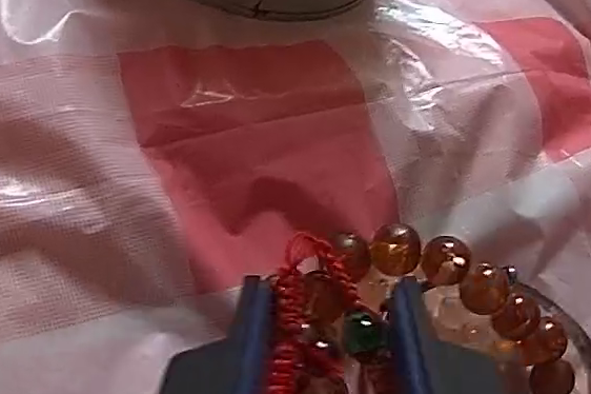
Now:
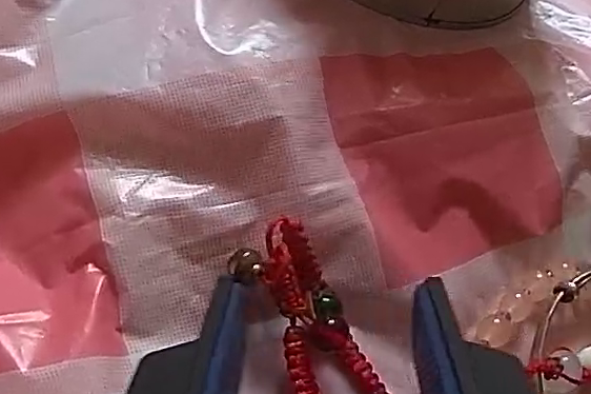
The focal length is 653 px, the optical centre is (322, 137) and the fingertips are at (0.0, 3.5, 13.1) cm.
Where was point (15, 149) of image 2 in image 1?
out of view
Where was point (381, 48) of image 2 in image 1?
[194, 41]
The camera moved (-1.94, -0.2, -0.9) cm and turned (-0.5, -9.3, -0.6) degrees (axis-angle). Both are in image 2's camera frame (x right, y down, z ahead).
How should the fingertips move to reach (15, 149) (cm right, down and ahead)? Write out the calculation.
In image 1: out of view, so can't triangulate
Estimated depth ~ 12.4 cm
Right of the camera ~ -6.3 cm
Down from the camera ~ 0.2 cm
From the fingertips = (right, down, depth) - fingertips = (-6.3, 0.2, 12.4) - (0.0, 3.5, 13.1) = (-6.3, -3.3, -0.7) cm
Between the fingers? no
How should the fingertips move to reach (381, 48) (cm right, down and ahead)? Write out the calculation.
In image 1: (194, 41)
Lens distortion: small
Corrected for the turn = (194, 41) rotated by (0.5, 9.3, 0.6) degrees = (303, 36)
Shift in x = 303 - 381 = -78 px
Pixels from centre = 303 - 322 = -19 px
Depth = (focal length * move right - pixels from centre * move ahead) / shift = (653 * (-1.94) - (-19) * (-0.9)) / (-78) = (-1266.82 - 17.1) / (-78) = -1283.92 / (-78) = 16.5 cm
Right of the camera = (x - centre x) * depth / focal length = (381 - 322) * 16.5 / 653 = 1.5 cm
Down from the camera = (y - centre y) * depth / focal length = (48 - 137) * 16.5 / 653 = -2.2 cm
From the fingertips = (right, down, depth) - fingertips = (1.5, -2.2, 16.5) - (0.0, 3.5, 13.1) = (1.5, -5.7, 3.4) cm
Between the fingers? no
